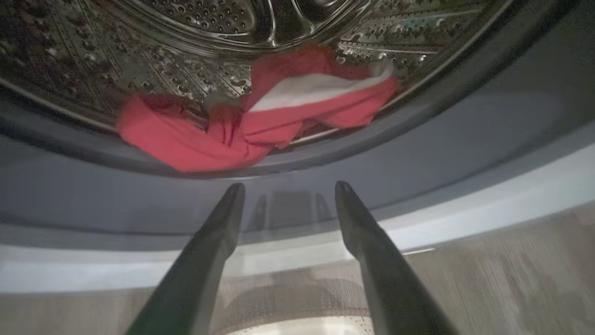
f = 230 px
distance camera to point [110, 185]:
170 mm
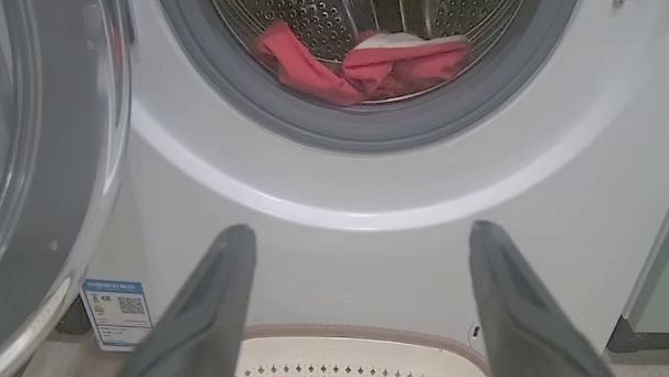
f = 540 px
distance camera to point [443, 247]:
560 mm
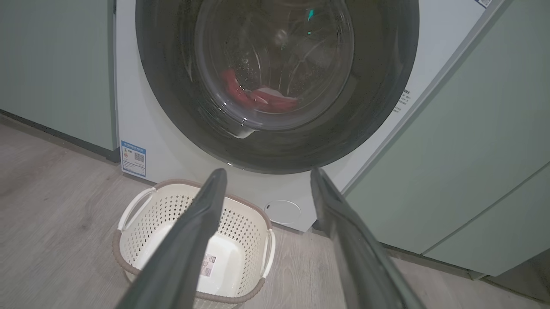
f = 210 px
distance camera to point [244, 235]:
617 mm
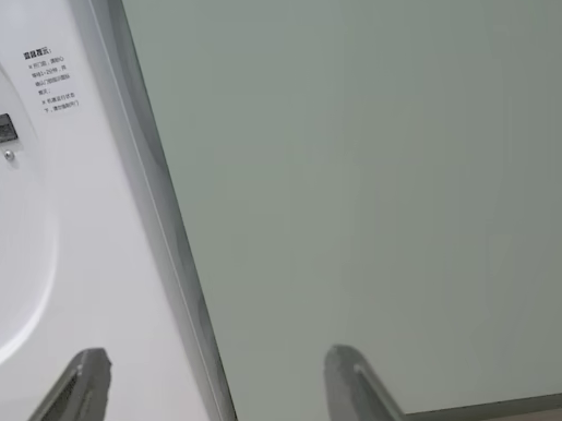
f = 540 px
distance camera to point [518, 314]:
583 mm
